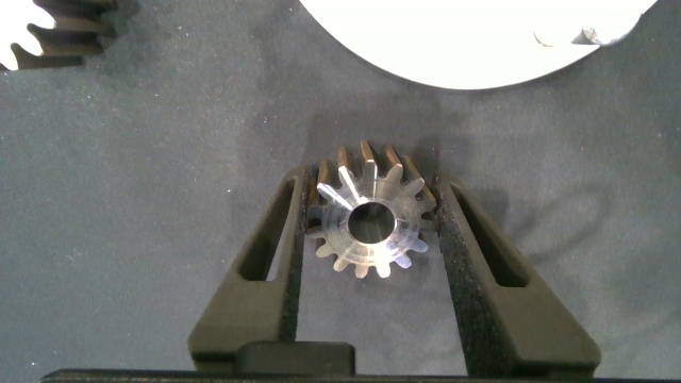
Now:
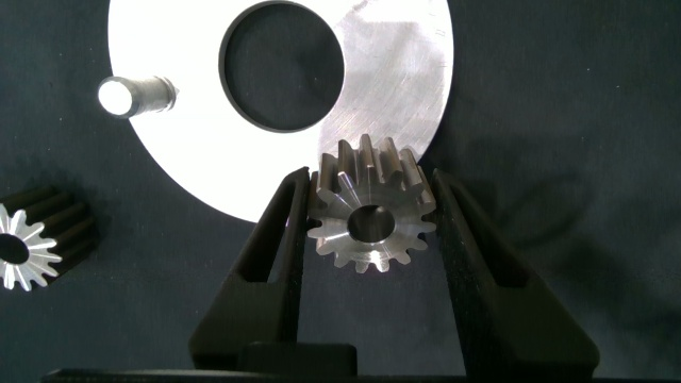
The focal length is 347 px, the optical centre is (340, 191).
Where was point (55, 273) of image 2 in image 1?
[37, 50]
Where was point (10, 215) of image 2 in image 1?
out of view
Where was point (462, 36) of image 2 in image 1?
out of view
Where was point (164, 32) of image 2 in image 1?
out of view
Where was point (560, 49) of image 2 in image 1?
out of view
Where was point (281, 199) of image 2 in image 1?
on the gripper
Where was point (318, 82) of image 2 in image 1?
out of view
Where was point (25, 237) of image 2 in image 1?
out of view
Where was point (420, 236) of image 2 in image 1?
on the gripper
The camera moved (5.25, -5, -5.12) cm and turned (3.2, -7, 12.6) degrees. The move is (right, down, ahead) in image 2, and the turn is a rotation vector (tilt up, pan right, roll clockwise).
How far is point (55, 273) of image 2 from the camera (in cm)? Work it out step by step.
In image 1: (37, 50)
Lens distortion: small
Without the rotation = (37, 50) rotated by (-3.2, 7, -12.6) degrees = (90, 141)
Disparity in y = 141 − 273 = -132 px
Pixels from centre = 141 − 191 = -50 px
Depth = (focal length × move down − pixels from centre × move ahead) ÷ disparity = (347 × (-5) − (-50) × (-5.12)) ÷ (-132) = (-1735 − 256) ÷ (-132) = -1991 ÷ (-132) = 15.1 cm
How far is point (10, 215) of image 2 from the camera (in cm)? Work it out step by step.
In image 1: out of view, so can't triangulate
Depth ≈ 13.8 cm
